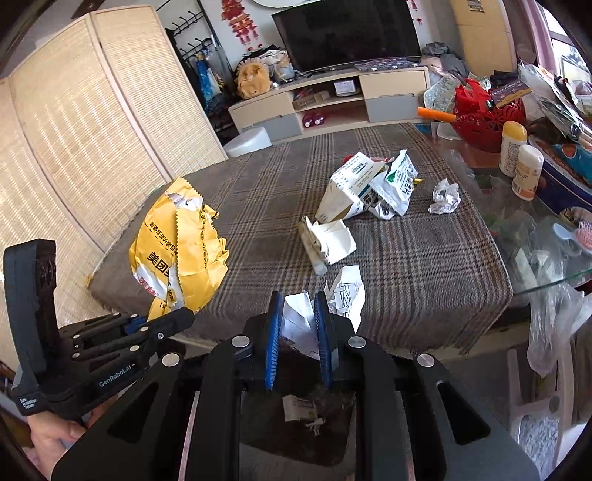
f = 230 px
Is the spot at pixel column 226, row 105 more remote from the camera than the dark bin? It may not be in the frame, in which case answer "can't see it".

yes

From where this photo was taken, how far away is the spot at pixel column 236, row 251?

14.2 inches

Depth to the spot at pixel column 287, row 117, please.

59.0 inches

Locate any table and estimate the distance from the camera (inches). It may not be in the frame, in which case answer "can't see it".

column 425, row 259, 9.5 inches

